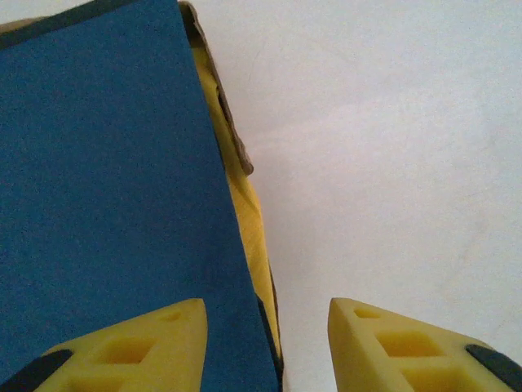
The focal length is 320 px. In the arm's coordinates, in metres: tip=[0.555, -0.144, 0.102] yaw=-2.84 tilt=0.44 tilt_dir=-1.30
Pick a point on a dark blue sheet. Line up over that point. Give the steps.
Dark blue sheet: pixel (118, 224)
Spot straight below the gripper: (265, 277)
Error right in the picture: about -0.058 m
Error up in the picture: about 0.023 m
Picture right, in the arm's axes = (cos(yaw), sin(yaw)) = (cos(-2.84), sin(-2.84)) = (-0.955, -0.297)
Picture up, in the arm's axes = (-sin(yaw), cos(yaw)) = (0.297, -0.955)
Move = error right * picture right + error up * picture up = -0.058 * (-0.955, -0.297) + 0.023 * (0.297, -0.955) = (0.062, -0.005) m
New position = tip + move = (0.555, -0.144) + (0.062, -0.005) = (0.617, -0.149) m
Length of the move = sqrt(0.062^2 + (-0.005)^2) = 0.062 m
Lined up before moving (within 0.02 m)? 0.062 >= 0.02, so no
